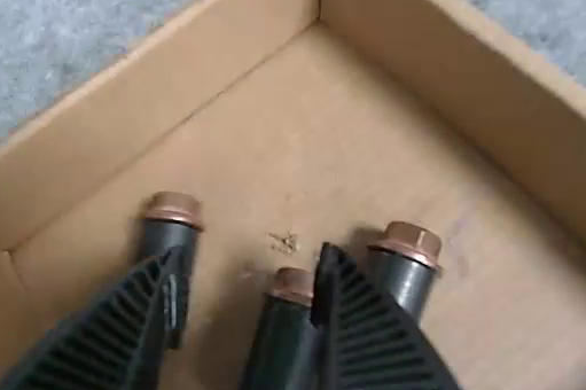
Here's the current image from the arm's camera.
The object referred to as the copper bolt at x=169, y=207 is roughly 0.016 meters long.
